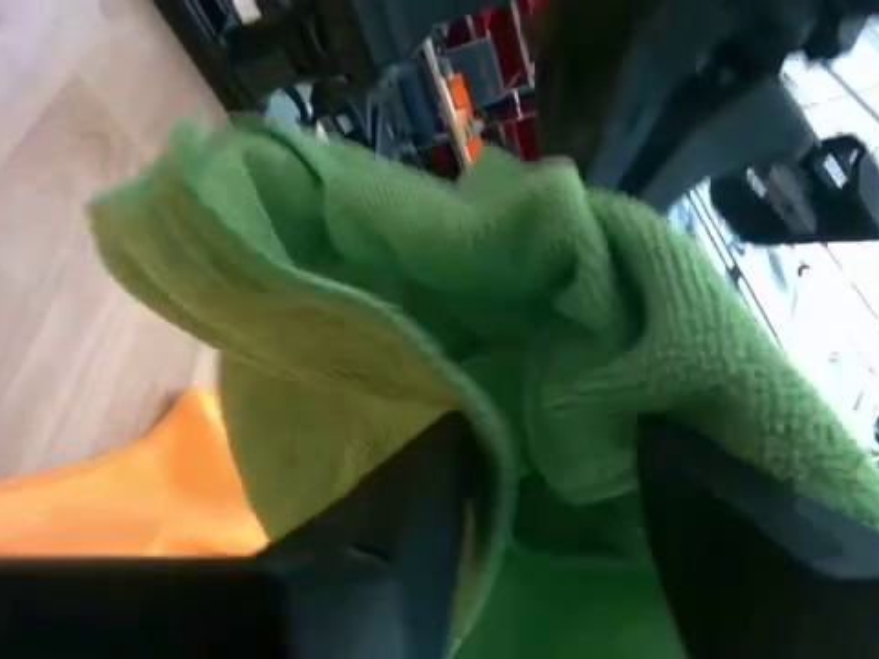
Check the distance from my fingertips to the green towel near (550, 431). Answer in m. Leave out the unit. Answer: 0.008
